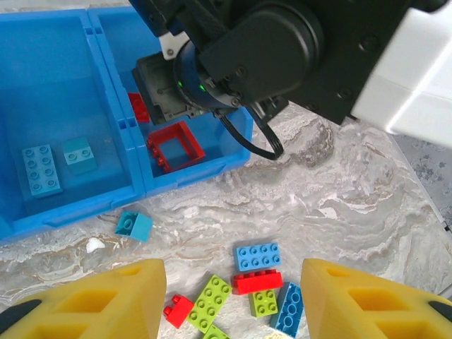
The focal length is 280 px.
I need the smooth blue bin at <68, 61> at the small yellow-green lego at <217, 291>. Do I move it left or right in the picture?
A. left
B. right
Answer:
B
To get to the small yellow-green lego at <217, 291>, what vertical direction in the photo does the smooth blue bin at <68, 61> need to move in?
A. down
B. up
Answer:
A
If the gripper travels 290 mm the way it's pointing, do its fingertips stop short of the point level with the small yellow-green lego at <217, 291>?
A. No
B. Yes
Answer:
A
